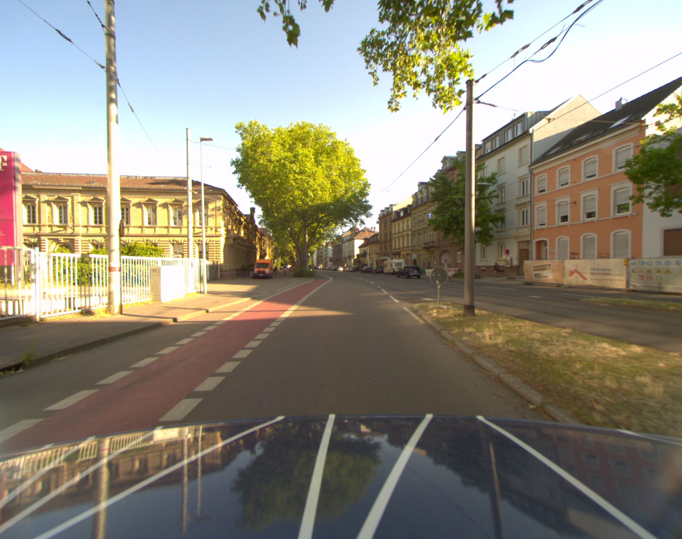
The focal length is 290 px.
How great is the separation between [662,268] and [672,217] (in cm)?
745

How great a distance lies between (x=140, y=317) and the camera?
30.2 ft

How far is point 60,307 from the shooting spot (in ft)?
28.0

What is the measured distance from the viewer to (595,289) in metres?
20.4

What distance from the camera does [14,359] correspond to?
17.1 ft

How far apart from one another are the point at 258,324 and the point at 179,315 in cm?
329

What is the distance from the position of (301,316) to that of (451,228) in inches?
1190

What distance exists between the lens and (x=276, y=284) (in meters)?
26.9

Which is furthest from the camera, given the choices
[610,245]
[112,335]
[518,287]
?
[610,245]

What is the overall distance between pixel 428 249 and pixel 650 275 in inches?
1421

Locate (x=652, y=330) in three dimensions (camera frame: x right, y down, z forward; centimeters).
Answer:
(808, 159, 776)

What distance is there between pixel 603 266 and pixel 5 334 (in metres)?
26.8

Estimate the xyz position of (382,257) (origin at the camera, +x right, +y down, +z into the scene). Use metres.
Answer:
(10.26, -3.08, 72.79)

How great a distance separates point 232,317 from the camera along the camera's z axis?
9.96 meters

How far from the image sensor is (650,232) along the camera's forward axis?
819 inches

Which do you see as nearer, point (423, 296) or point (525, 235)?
point (423, 296)

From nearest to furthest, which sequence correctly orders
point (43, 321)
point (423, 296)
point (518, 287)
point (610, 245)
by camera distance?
point (43, 321)
point (423, 296)
point (518, 287)
point (610, 245)

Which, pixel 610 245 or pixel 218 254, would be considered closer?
pixel 610 245

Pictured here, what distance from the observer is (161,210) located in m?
32.0

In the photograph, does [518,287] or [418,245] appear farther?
[418,245]

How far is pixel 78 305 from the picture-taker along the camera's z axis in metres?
9.25

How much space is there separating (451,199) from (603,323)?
25.6 m

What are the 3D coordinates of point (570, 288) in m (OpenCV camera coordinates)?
(16.34, 1.39, 21.13)
